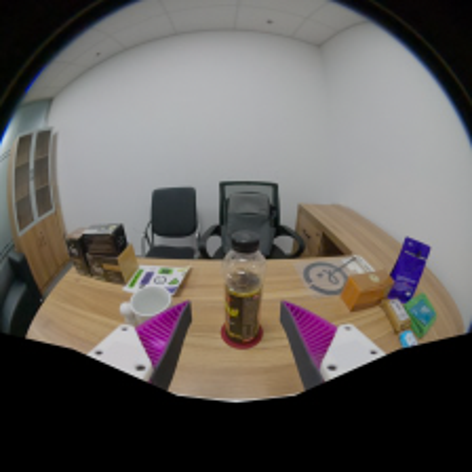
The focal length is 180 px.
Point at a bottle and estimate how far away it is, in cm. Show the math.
Location: (243, 268)
Edges: (226, 286), (262, 286)
Apparent size = 262 − 226 = 36 px
Physical size ≈ 5.1 cm
Distance from the camera = focal length × physical size / apparent size = 180 × 5.1 / 36 = 25.5 cm
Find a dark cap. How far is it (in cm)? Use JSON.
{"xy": [245, 241], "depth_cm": 24.1}
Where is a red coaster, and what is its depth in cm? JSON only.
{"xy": [224, 336], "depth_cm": 34.5}
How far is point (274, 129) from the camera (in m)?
1.40
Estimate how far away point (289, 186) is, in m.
1.62
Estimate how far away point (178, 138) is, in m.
1.38
